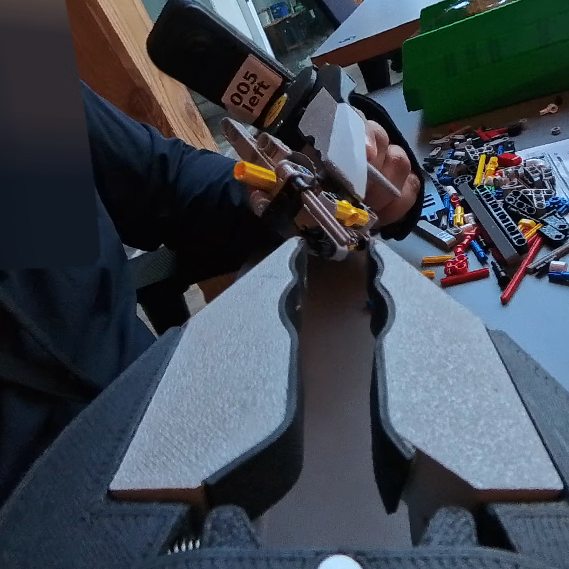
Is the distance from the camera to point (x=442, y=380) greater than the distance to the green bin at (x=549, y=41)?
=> No
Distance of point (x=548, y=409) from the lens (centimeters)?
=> Maybe 7.1 cm.
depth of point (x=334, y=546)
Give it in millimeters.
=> About 181 mm.
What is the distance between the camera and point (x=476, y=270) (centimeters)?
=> Around 27.8 cm.
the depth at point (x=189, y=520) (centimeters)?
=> That's 6.3 cm.
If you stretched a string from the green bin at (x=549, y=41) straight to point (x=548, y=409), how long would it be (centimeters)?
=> Approximately 48.4 cm.
